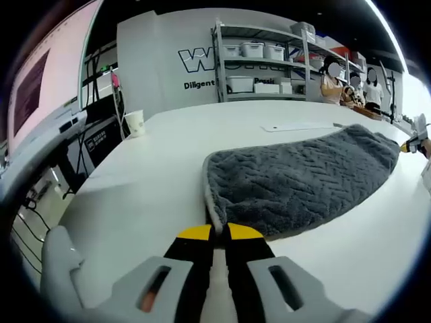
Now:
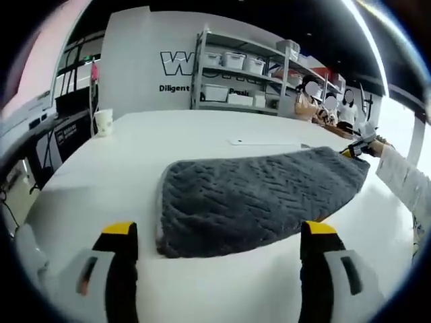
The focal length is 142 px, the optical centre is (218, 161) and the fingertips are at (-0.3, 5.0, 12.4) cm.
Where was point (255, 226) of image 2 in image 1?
[302, 209]
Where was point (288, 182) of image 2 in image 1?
[327, 164]
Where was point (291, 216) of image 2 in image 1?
[334, 198]
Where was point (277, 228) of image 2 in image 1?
[323, 210]
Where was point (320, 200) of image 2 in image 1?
[358, 181]
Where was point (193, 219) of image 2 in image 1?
[240, 206]
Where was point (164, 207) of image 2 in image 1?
[214, 197]
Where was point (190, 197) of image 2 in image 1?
[236, 185]
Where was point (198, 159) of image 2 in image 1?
[235, 148]
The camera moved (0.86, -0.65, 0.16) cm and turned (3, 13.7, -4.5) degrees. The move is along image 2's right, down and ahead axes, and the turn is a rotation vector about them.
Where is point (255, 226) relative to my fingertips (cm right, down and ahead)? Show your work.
In image 1: (302, 209)
Lens distortion: too large to triangulate
Depth by eye ~ 13.5 cm
Right of the camera ~ 4.0 cm
Down from the camera ~ 6.8 cm
Offset = (right, down, depth) - fingertips = (4.0, 6.8, 13.5) - (-0.3, 5.0, 12.4) = (4.3, 1.8, 1.1) cm
Would the fingertips close on that exact spot? maybe
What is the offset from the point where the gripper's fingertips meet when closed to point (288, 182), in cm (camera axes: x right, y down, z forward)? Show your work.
In image 1: (327, 164)
Lens distortion: too large to triangulate
Depth by eye ~ 21.3 cm
Right of the camera ~ 11.7 cm
Down from the camera ~ 3.4 cm
Offset = (right, down, depth) - fingertips = (11.7, 3.4, 21.3) - (-0.3, 5.0, 12.4) = (12.0, -1.6, 8.9) cm
Would the fingertips close on that exact spot? no
